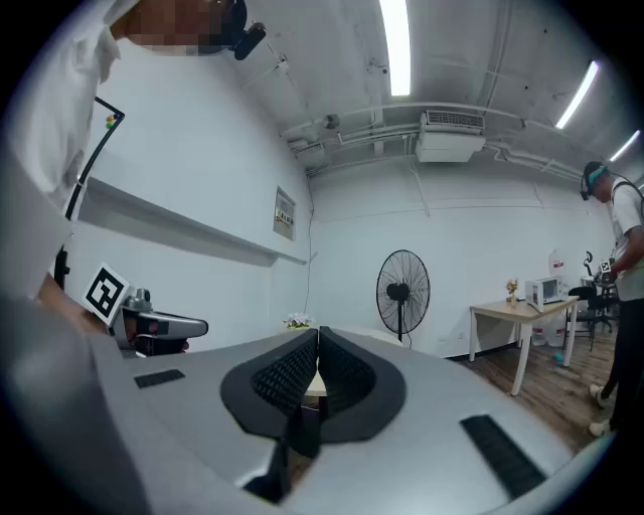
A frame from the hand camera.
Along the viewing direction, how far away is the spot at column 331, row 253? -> 7.6 ft.
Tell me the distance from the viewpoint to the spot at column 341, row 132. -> 6.2 ft.
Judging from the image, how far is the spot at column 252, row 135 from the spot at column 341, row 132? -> 4.4 ft.
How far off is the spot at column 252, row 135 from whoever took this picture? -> 4.0 ft.
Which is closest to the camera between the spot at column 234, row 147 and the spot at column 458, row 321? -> The spot at column 234, row 147.
